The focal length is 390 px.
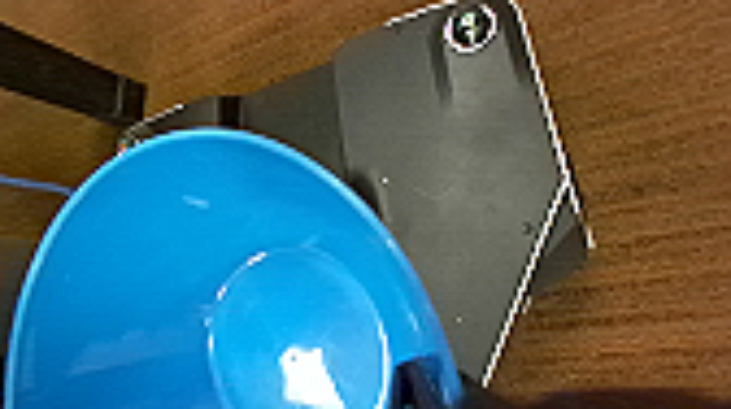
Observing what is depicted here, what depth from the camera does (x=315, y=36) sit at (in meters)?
0.73

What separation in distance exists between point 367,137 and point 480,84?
13.9cm

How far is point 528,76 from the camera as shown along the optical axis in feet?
1.35

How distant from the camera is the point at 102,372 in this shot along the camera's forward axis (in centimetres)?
17.0

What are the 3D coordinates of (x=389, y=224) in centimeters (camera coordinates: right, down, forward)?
(2.8, 2.2, 43.9)

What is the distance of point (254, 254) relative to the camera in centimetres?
19.4

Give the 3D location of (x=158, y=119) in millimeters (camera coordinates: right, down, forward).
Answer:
(-343, -142, 655)

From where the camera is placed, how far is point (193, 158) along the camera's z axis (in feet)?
0.49

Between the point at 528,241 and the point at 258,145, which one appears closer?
the point at 258,145

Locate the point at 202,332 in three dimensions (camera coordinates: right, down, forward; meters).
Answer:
(-0.082, 0.065, 0.198)

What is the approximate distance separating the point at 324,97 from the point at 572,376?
0.48 metres

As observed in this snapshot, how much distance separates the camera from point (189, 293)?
0.630ft

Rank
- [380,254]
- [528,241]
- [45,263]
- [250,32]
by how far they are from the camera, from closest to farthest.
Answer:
[380,254]
[45,263]
[528,241]
[250,32]

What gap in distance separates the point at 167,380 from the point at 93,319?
4.2cm

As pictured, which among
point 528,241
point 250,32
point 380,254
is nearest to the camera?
point 380,254

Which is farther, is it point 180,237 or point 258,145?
point 180,237

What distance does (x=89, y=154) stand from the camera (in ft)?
3.43

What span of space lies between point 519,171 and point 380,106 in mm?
179

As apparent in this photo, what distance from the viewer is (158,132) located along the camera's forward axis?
65.0cm

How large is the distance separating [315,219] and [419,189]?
0.917 feet

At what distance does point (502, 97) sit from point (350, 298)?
12.95 inches

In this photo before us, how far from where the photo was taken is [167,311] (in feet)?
0.61
